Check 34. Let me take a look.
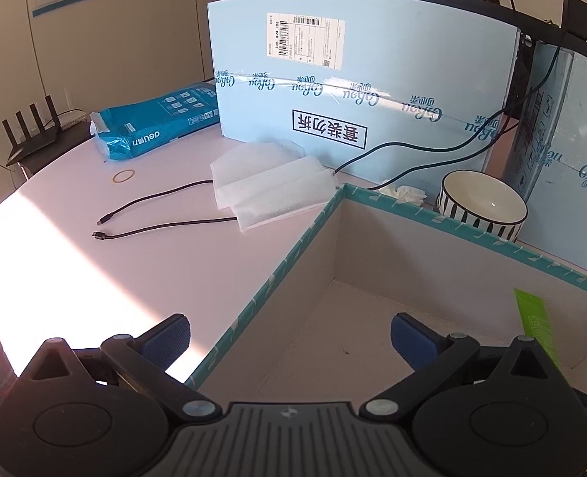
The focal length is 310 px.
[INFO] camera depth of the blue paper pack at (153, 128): 55.4 cm
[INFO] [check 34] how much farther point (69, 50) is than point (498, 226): 83.6 cm
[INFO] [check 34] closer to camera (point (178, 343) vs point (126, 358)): point (126, 358)
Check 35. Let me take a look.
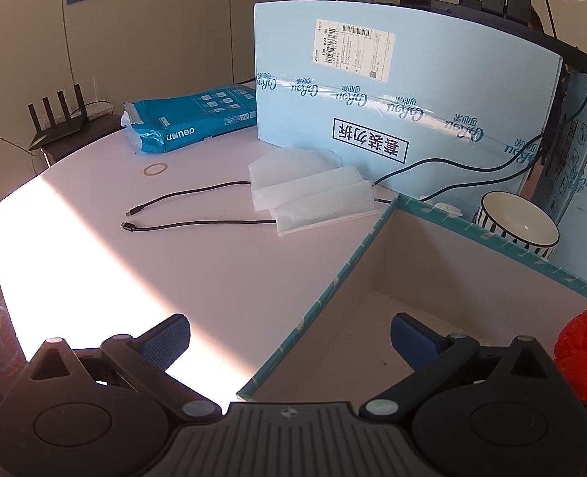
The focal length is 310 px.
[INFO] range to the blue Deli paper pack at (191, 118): 58.1 cm
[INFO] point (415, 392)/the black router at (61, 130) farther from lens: the black router at (61, 130)
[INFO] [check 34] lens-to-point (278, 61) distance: 42.1 cm
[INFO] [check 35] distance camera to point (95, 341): 25.2 cm
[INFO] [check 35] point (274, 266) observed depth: 33.9 cm
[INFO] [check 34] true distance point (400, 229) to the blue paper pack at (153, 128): 52.7 cm
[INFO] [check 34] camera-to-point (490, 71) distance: 26.1 cm
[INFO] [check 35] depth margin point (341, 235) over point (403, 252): 11.2 cm
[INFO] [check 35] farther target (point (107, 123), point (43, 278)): point (107, 123)
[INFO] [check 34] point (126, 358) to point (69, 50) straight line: 185.1 cm
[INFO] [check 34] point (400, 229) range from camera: 24.3 cm
